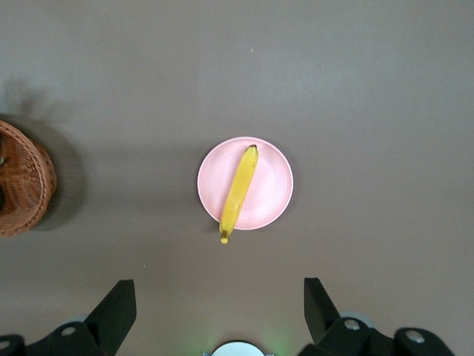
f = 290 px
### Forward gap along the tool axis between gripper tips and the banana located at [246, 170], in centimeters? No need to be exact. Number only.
42

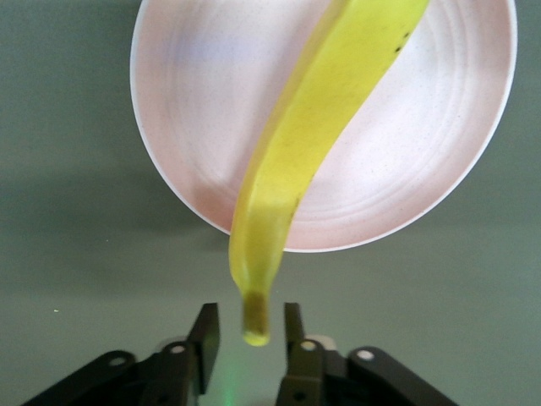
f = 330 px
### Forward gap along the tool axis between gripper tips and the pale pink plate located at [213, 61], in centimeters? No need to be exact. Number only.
3

